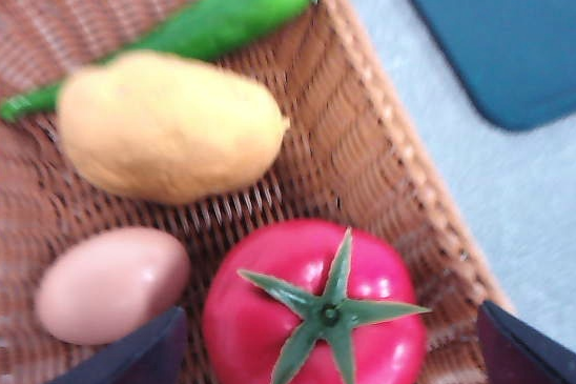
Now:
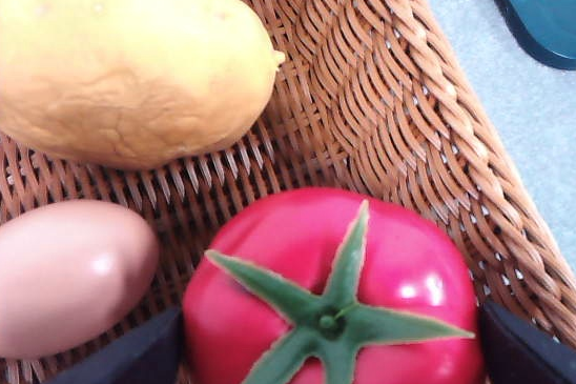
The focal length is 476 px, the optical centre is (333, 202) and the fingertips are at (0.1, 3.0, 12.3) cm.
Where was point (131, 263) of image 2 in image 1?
[170, 273]
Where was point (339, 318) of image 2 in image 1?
[336, 310]
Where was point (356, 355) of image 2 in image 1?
[351, 334]
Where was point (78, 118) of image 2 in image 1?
[142, 167]
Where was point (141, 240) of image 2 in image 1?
[178, 256]
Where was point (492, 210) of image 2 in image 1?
[439, 237]
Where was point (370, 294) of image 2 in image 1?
[355, 292]
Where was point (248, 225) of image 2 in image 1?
[260, 247]
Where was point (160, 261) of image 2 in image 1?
[190, 273]
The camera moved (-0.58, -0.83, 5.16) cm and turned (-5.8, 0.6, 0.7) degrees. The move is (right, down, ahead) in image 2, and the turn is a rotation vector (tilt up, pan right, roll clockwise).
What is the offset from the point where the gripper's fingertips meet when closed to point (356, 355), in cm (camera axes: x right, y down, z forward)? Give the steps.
Same point in image 1: (351, 334)
Lens distortion: small
Corrected for the turn = (351, 334) rotated by (5.8, -0.6, -0.7) degrees = (347, 283)
Parallax in y = 283 - 355 = -72 px
Pixels from centre = 283 - 202 = 81 px
Depth = (focal length * move down - pixels from centre * move ahead) / parallax = (476 * (-0.83) - 81 * 5.16) / (-72) = (-395.08 - 417.96) / (-72) = -813.04 / (-72) = 11.3 cm
Right of the camera = (x - centre x) * depth / focal length = (356 - 333) * 11.3 / 476 = 0.5 cm
Down from the camera = (y - centre y) * depth / focal length = (355 - 202) * 11.3 / 476 = 3.6 cm
Offset = (right, down, depth) - fingertips = (0.5, 3.6, 11.3) - (0.1, 3.0, 12.3) = (0.4, 0.6, -1.0) cm
If I closed now, would that point be between the fingertips? yes
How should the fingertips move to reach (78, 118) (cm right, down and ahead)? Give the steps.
Same point in image 1: (142, 167)
Lens distortion: small
Corrected for the turn = (142, 167) rotated by (5.8, -0.6, -0.7) degrees = (133, 120)
Parallax in x = 133 - 78 = 55 px
Pixels from centre = 133 - 333 = -200 px
Depth = (focal length * move right - pixels from centre * move ahead) / parallax = (476 * (-0.58) - (-200) * 5.16) / 55 = (-276.08 - (-1032)) / 55 = 755.92 / 55 = 13.7 cm
Right of the camera = (x - centre x) * depth / focal length = (78 - 333) * 13.7 / 476 = -7.3 cm
Down from the camera = (y - centre y) * depth / focal length = (118 - 202) * 13.7 / 476 = -2.4 cm
Offset = (right, down, depth) - fingertips = (-7.3, -2.4, 13.7) - (0.1, 3.0, 12.3) = (-7.4, -5.4, 1.4) cm
If I closed now, would that point be between the fingertips? no
